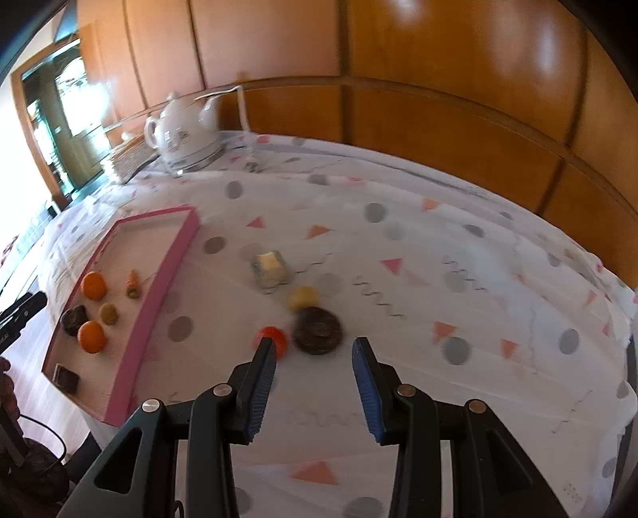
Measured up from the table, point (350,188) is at 0.025 metres.
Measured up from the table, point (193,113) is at 0.120 metres.
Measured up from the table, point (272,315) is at 0.000 metres.
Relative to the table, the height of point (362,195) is 0.020 metres.
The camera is 0.204 metres above the table.
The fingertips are 0.079 metres off the table.
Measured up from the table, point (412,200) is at 0.030 metres.
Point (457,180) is 0.030 metres above the table.
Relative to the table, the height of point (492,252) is 0.021 metres.
